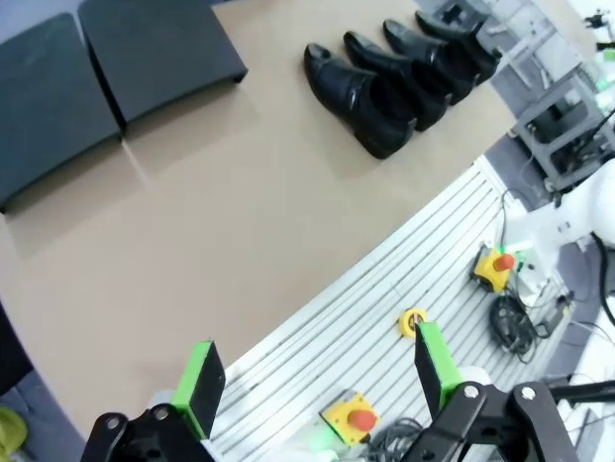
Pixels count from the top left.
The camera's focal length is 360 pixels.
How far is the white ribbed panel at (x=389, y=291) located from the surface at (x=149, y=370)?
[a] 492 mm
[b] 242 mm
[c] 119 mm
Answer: a
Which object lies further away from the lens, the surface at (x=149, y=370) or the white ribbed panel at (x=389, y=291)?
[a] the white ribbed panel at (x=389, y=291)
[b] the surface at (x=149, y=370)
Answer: a
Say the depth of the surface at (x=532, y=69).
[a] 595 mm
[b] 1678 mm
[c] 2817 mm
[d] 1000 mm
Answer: c
